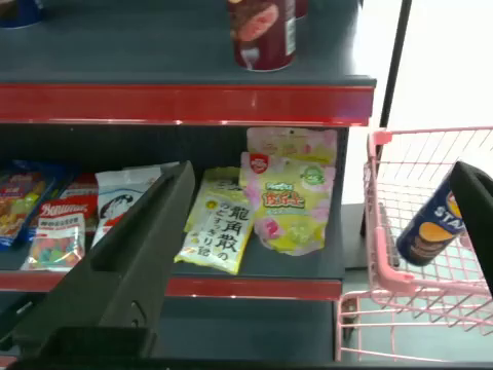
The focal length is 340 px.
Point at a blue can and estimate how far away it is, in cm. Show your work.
Position in the image: (435, 225)
Opposite edges: (418, 211), (452, 239)
Apparent size = sqrt((452 - 418)^2 + (239 - 211)^2) = 44 px
Actual size: about 6.1 cm
Distance from the camera = focal length * actual size / apparent size = 340 * 6.1 / 44 = 47.1 cm
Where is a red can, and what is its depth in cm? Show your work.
Position in the image: (262, 16)
Opposite edges: (231, 35), (295, 35)
Apparent size = 295 - 231 = 64 px
Actual size: about 6.4 cm
Distance from the camera = focal length * actual size / apparent size = 340 * 6.4 / 64 = 34.0 cm
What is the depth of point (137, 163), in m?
0.834
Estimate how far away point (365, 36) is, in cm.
40.8
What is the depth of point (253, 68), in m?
0.348
